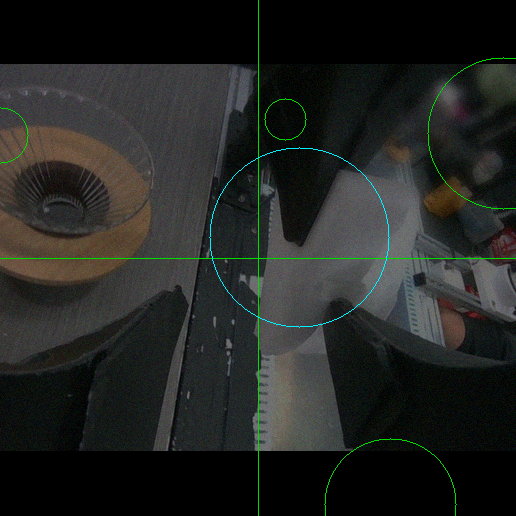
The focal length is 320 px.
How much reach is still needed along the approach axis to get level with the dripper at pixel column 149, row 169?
That'd be 9.8cm.
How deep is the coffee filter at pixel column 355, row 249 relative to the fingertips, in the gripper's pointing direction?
I'd say 0.7cm.
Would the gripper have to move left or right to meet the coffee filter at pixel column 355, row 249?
My answer: right.
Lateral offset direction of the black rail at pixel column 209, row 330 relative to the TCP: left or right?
The answer is left.
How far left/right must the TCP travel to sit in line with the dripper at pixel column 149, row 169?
That's 6.8cm to the left.
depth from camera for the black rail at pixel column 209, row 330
The camera is 39.9cm from the black rail at pixel column 209, row 330.
